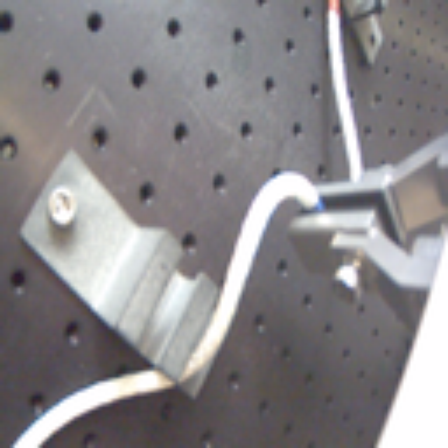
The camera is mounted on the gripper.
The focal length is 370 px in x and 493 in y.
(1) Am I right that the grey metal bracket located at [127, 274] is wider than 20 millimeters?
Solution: yes
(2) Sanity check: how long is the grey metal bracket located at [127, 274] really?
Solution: 66 millimeters
